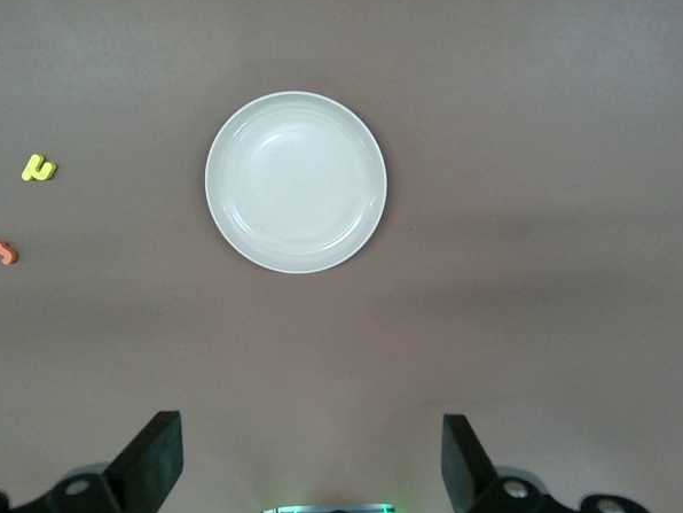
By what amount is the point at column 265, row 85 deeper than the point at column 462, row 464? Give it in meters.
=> Just about 0.360 m.
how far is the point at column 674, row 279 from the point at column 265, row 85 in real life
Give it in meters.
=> 0.547 m
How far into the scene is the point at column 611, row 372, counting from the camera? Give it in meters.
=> About 0.581 m.
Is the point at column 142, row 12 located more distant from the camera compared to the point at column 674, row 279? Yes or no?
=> no
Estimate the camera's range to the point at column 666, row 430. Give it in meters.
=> That's 0.606 m.
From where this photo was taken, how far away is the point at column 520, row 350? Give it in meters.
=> Around 0.572 m.
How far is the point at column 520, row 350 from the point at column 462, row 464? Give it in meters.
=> The distance is about 0.499 m.
